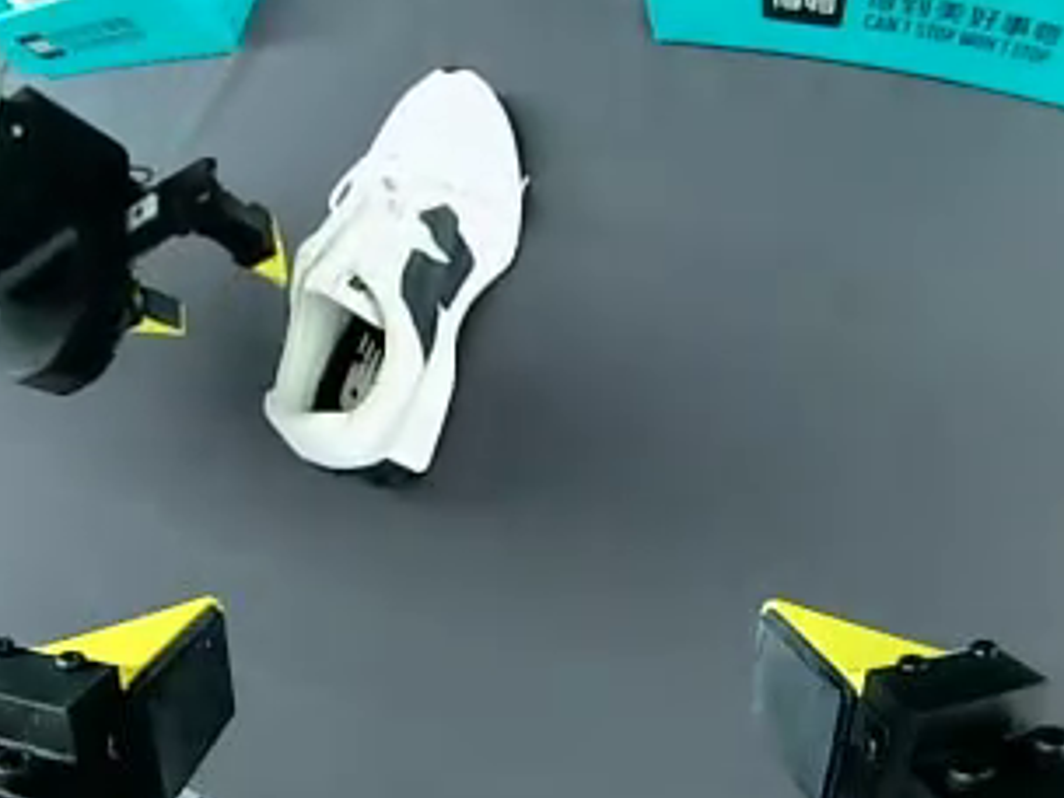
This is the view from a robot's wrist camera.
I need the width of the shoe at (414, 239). ~11.4cm
